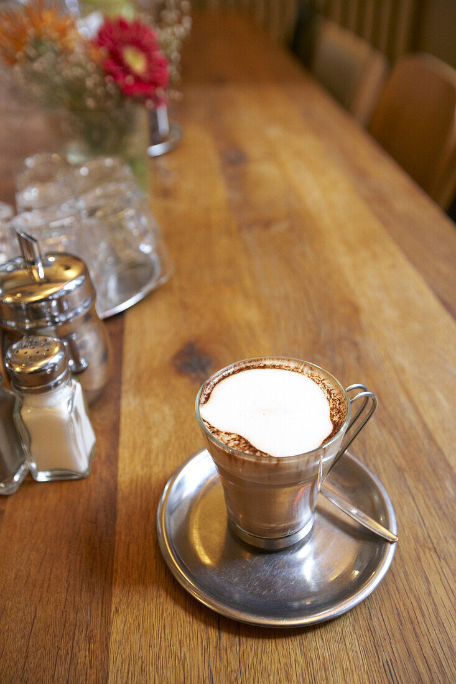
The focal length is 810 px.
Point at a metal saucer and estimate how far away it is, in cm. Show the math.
Position in the image: (282, 572)
Endpoints: (158, 541), (390, 559)
Size in pixels = sqrt((390 - 158)^2 + (559 - 541)^2) = 233 px
Real size ≈ 13.4 cm
Depth = focal length * real size / size in pixels = 810 * 13.4 / 233 = 46.6 cm
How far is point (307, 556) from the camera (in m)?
0.467
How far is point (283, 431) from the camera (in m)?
0.438
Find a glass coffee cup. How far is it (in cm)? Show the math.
Position in the image: (281, 478)
Endpoints: (242, 538), (326, 371)
Size in pixels = sqrt((326 - 242)^2 + (538 - 371)^2) = 187 px
Real size ≈ 10.4 cm
Depth = focal length * real size / size in pixels = 810 * 10.4 / 187 = 45.0 cm
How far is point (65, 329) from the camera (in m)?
0.532
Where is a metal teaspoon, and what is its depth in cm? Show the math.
Position in the image: (358, 515)
Endpoints: (320, 488), (395, 541)
Size in pixels = sqrt((395 - 320)^2 + (541 - 488)^2) = 92 px
Real size ≈ 5.4 cm
Depth = focal length * real size / size in pixels = 810 * 5.4 / 92 = 47.5 cm
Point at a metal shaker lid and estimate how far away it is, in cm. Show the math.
Position in the image: (37, 363)
Endpoints: (5, 367), (67, 360)
Size in pixels = sqrt((67 - 5)^2 + (367 - 360)^2) = 62 px
Real size ≈ 3.6 cm
Depth = focal length * real size / size in pixels = 810 * 3.6 / 62 = 47.0 cm
